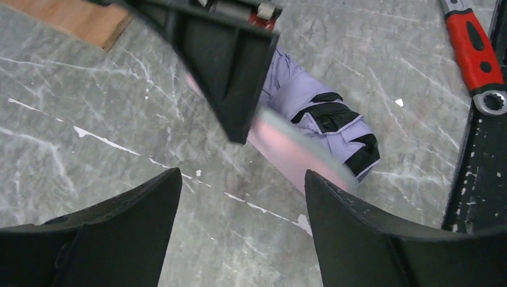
Input: How far is the wooden board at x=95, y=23 in front of your fingers, counting only the gripper's forward direction? In millimeters, please. Just the number.
Output: 269
Input: Along the approach vector, what's the offset from the TCP to the lavender fabric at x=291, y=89? In millimeters, please. Just the number.
Output: 124
Input: Is my end effector aligned on the lavender fabric inside 35 mm? Return a boolean.
Output: false
Input: Is the gripper currently to the right of the wooden board, so that it must move left? Return a boolean.
Output: true
